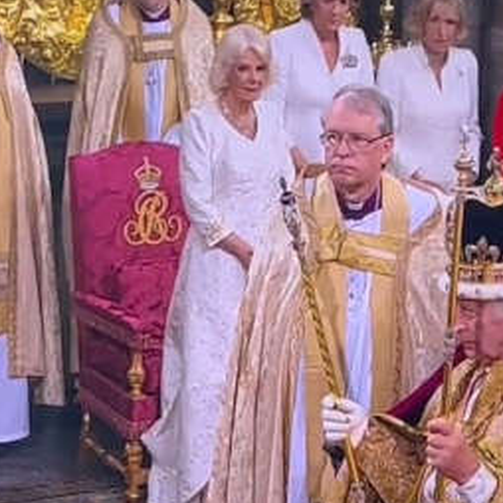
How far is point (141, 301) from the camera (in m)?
7.277
